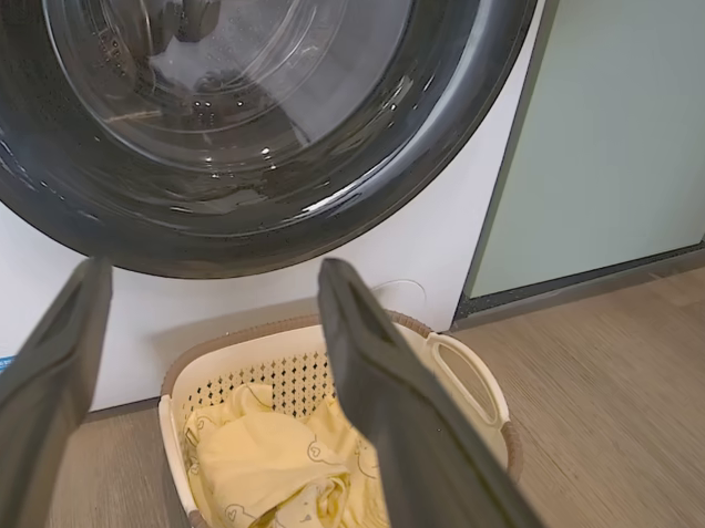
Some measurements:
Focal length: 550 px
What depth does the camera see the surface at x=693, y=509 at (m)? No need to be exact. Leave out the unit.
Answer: 0.68
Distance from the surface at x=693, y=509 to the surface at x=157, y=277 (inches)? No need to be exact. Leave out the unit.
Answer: 24
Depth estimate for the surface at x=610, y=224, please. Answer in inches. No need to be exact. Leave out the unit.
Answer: 32
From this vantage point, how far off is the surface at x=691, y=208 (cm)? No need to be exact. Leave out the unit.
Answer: 86
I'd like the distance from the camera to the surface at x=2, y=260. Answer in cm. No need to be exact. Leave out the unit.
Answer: 44
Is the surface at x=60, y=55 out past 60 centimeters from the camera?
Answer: No.
